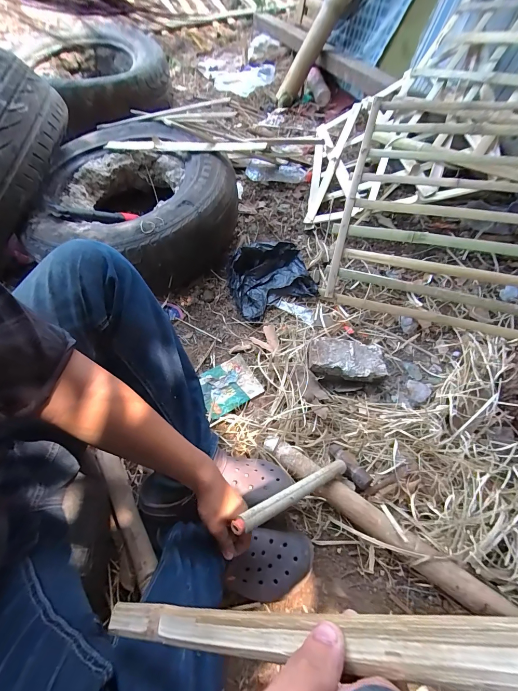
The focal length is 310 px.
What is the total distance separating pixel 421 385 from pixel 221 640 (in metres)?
0.650

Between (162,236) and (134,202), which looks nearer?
(162,236)

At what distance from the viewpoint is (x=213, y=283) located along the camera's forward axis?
2.815ft

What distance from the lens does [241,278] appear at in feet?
2.685

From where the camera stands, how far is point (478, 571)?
0.487 metres

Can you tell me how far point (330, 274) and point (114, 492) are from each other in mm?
713

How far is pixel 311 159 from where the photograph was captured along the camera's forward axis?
1185 mm

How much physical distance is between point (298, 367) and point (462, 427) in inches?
13.45

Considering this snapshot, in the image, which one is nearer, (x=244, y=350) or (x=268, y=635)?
(x=268, y=635)

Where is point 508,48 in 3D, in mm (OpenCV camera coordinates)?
(733, -870, 896)

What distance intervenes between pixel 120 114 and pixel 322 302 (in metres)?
1.285

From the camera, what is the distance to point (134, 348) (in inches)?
18.06

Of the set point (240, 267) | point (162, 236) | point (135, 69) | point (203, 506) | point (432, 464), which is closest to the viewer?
point (203, 506)

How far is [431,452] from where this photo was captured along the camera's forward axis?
58.0 cm

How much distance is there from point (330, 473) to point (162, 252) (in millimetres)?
614

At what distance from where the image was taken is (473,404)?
63.1 cm

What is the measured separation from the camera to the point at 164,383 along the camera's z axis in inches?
19.80

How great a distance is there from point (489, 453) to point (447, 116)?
88.4 cm

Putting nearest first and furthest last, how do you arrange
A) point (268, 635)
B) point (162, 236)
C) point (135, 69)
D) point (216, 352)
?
1. point (268, 635)
2. point (162, 236)
3. point (216, 352)
4. point (135, 69)

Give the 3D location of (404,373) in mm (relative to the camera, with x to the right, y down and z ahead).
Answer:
(346, 67, 726)

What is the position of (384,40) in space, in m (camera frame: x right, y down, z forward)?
(0.577, -1.402, 1.407)

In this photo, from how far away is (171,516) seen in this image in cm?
53.6

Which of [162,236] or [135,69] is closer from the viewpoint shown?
[162,236]
